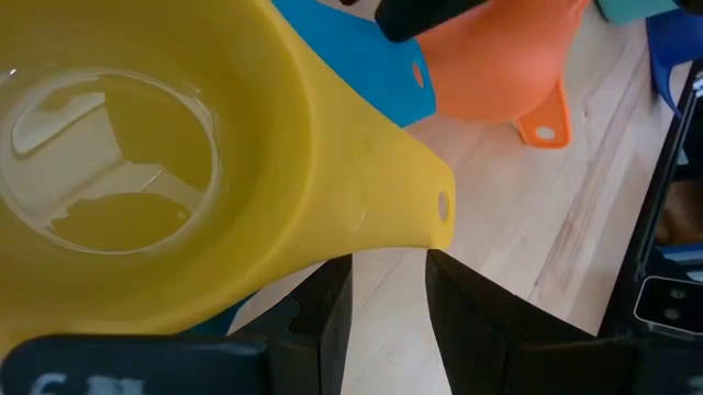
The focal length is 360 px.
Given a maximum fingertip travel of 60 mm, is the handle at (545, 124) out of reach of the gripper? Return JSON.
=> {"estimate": true}
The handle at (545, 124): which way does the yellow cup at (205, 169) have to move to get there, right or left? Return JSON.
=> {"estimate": "right"}
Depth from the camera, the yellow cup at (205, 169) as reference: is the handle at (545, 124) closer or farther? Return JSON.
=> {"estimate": "farther"}
